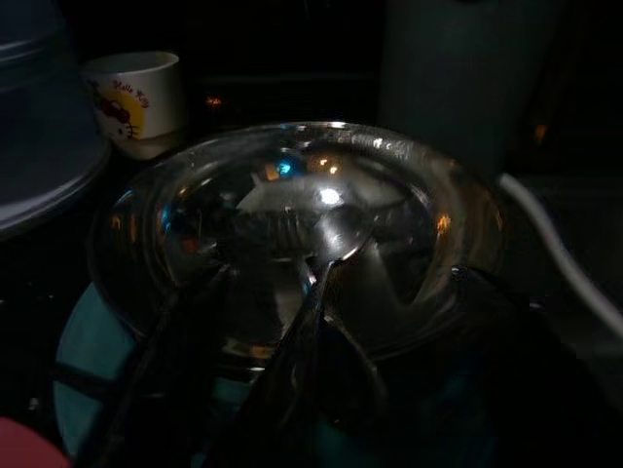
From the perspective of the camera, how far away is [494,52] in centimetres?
26.2

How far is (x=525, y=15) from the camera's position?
0.247 metres

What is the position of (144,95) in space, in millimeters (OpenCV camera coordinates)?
(-148, -120, 345)

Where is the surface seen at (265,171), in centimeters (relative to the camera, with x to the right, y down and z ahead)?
(-2.8, -3.4, 22.5)

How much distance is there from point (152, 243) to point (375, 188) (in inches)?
4.50

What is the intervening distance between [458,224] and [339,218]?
2.27 inches

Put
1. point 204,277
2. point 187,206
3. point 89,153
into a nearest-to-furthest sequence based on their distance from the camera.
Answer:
point 204,277, point 187,206, point 89,153

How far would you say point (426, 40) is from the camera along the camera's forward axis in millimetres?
283

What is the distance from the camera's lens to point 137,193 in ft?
0.620

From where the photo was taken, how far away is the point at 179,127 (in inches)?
14.81

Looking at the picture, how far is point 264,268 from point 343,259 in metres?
0.037

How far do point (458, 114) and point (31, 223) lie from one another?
31.9 cm

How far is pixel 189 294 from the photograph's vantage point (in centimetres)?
8.6

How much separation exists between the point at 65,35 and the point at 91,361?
0.260 metres

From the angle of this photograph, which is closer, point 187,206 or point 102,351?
point 102,351

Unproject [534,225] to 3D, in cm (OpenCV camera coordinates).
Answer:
(18.3, -0.5, 32.9)

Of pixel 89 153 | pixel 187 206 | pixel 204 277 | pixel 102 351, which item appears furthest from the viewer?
pixel 89 153

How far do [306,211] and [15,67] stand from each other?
215 millimetres

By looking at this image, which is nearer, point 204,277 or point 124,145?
point 204,277

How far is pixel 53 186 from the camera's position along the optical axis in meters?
0.296

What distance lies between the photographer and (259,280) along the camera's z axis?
7.03 inches

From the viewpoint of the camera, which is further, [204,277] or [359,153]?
[359,153]

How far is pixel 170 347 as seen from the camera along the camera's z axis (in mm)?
72
